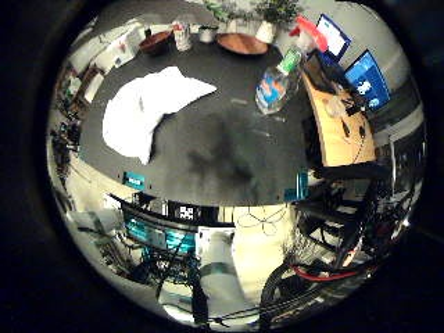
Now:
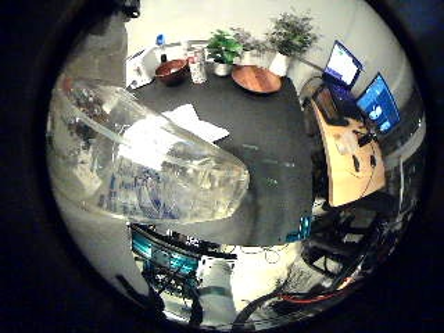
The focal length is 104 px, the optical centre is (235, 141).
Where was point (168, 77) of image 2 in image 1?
[153, 47]
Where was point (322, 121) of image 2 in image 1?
[310, 86]
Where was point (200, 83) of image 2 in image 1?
[185, 51]
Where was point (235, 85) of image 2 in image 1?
[221, 49]
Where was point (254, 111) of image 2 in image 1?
[241, 71]
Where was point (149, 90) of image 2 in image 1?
[134, 63]
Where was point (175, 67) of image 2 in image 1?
[159, 38]
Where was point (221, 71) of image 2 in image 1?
[206, 38]
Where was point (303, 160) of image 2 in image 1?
[293, 116]
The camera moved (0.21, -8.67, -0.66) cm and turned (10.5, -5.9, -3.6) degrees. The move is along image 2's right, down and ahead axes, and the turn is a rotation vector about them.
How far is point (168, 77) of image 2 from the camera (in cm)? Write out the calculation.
Same point in image 1: (153, 47)
Lens distortion: too large to triangulate
Depth ≈ 38.1 cm
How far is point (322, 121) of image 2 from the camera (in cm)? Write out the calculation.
Same point in image 1: (310, 86)
Lens distortion: too large to triangulate
Depth ≈ 47.5 cm
